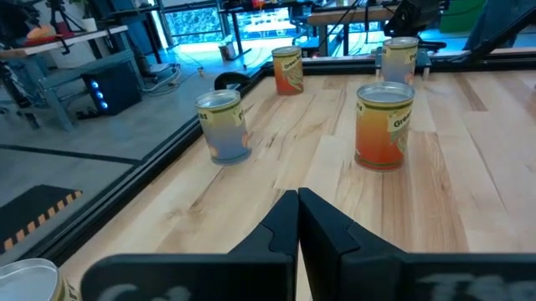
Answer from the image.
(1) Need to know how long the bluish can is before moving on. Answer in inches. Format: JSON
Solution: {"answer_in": 4.5}
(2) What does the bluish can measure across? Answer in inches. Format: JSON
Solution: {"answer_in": 2.5}
